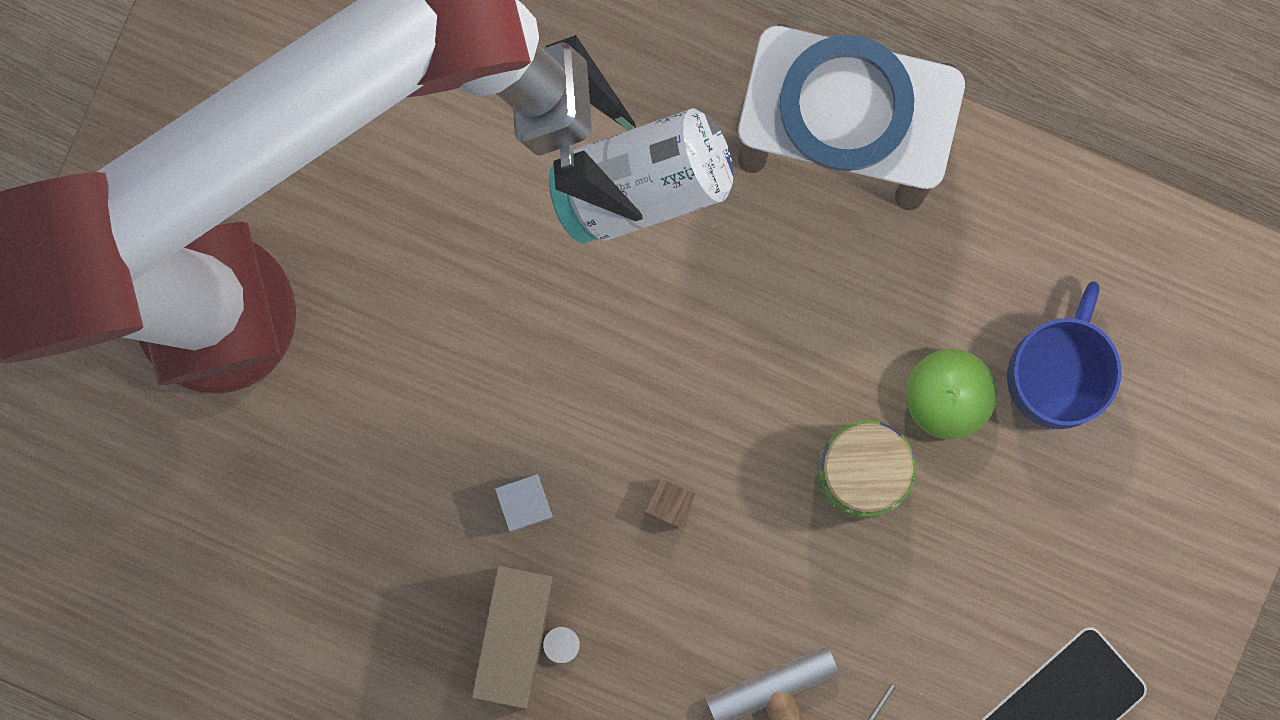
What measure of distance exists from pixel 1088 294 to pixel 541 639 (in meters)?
0.532

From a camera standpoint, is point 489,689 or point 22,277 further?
point 489,689

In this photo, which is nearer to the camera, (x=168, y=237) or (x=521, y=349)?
(x=168, y=237)

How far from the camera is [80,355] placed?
14.374ft

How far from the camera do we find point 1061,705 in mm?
4359

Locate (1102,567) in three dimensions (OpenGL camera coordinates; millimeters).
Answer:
(385, -173, -4373)

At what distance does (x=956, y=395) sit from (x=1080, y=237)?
0.186 metres

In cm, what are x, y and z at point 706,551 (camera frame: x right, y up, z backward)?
(5.5, -15.9, -437.3)

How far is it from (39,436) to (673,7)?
63.9 centimetres

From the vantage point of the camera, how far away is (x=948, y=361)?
4321 mm

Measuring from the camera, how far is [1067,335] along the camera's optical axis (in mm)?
4378

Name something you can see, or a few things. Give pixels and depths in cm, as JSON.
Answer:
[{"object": "mug", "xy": [1065, 369], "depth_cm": 437.7}]

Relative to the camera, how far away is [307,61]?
372.3 cm

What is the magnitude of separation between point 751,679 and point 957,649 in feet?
0.572

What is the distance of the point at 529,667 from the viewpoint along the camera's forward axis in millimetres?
4276

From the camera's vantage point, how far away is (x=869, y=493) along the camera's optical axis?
427.1 cm

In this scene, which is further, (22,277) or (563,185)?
(563,185)

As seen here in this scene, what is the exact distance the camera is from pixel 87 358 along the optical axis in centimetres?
438.1
